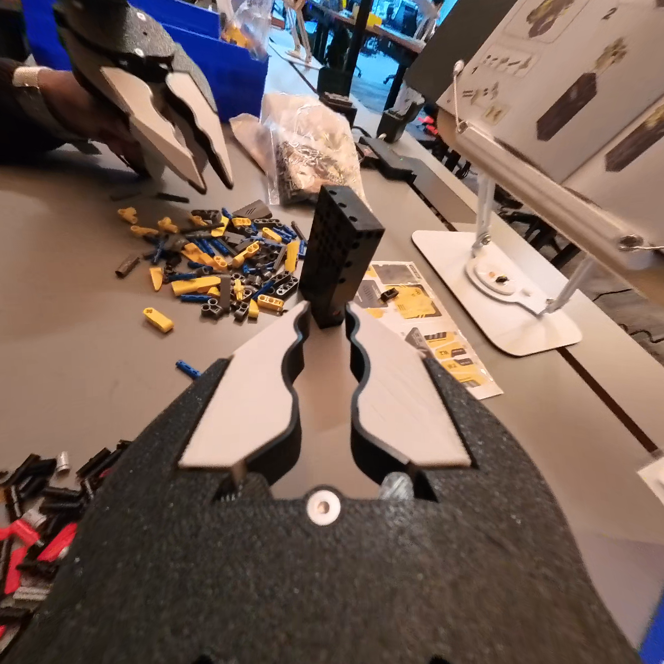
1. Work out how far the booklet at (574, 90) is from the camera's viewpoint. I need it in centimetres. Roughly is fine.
22 cm.
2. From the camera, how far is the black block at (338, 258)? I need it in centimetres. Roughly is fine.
20 cm.
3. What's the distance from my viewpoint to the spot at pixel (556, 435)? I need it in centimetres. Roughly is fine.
25 cm.
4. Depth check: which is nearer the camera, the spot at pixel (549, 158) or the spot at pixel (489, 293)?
The spot at pixel (549, 158).
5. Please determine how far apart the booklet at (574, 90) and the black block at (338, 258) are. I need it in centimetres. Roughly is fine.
24 cm.
